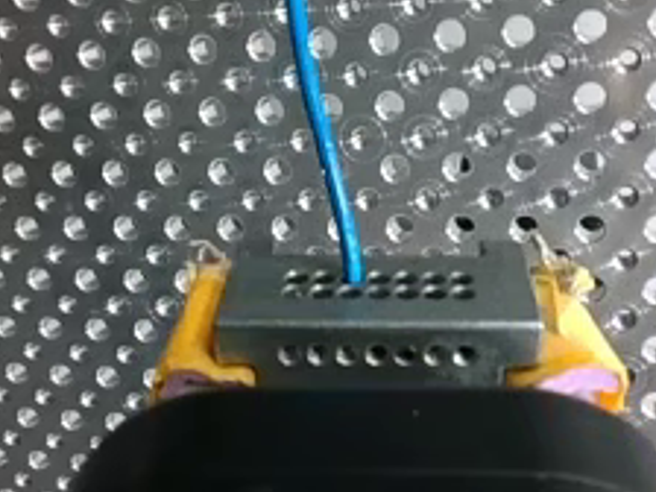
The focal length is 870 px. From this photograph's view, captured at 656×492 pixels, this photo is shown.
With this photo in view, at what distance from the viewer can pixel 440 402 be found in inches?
3.42

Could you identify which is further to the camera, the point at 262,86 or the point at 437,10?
the point at 262,86

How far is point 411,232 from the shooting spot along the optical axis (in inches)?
11.15

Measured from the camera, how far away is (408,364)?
0.421 ft

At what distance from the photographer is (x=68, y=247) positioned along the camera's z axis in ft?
1.07

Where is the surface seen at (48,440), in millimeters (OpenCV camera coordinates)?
(-113, 79, 364)

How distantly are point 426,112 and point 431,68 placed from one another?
1.4cm

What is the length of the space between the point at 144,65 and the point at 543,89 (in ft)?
0.42

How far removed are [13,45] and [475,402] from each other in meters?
0.26

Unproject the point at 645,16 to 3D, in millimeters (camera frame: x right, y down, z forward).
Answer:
(88, -64, 239)

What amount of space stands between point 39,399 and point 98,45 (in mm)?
148

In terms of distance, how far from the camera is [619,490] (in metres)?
0.08

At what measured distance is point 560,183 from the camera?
10.32 inches

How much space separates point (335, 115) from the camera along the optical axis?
27.8 cm

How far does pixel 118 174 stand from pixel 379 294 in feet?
0.65

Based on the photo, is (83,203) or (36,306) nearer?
(83,203)

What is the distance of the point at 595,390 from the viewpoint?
0.428ft

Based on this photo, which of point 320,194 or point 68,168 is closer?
point 320,194

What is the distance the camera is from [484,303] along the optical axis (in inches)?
5.05

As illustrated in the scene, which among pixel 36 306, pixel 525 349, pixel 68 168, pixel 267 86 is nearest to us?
pixel 525 349

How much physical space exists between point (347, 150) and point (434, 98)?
33 mm

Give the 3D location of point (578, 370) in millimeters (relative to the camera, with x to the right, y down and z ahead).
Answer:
(37, 18, 128)

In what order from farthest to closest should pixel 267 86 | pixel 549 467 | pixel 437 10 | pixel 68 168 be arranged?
pixel 68 168, pixel 267 86, pixel 437 10, pixel 549 467
